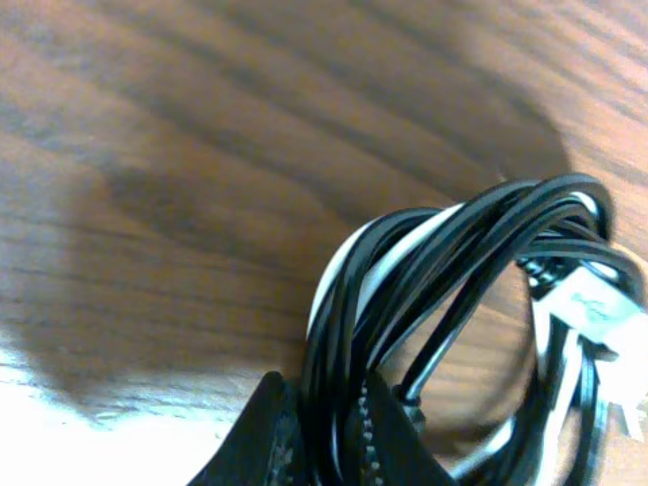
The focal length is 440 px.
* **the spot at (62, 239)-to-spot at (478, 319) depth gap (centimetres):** 4
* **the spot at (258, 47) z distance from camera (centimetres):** 9
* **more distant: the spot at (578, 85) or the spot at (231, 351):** spot at (578, 85)
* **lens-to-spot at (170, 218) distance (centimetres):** 9
